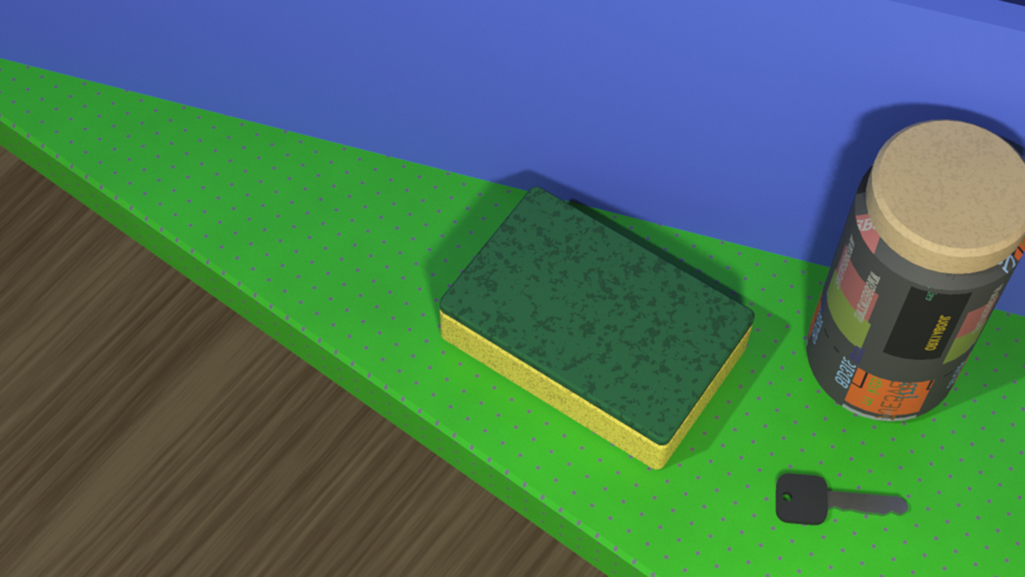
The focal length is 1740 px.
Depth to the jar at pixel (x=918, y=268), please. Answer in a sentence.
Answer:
The jar at pixel (x=918, y=268) has a depth from the camera of 23.5 inches.
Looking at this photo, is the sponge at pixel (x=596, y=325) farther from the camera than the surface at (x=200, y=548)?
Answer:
no
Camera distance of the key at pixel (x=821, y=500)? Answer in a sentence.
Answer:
The z-distance from the camera to the key at pixel (x=821, y=500) is 26.4 inches.
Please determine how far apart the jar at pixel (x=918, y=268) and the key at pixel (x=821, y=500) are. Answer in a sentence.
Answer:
From the jar at pixel (x=918, y=268) to the key at pixel (x=821, y=500) it is 4.6 inches.
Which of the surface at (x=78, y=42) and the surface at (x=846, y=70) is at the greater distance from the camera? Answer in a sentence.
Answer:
Ranking the surface at (x=78, y=42) and the surface at (x=846, y=70) by depth, the farther comes out as the surface at (x=78, y=42).
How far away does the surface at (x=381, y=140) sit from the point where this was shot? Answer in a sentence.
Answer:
The surface at (x=381, y=140) appears at a camera distance of 29.3 inches.
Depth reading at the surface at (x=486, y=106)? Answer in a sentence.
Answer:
Measured from the camera, the surface at (x=486, y=106) is 27.5 inches away.
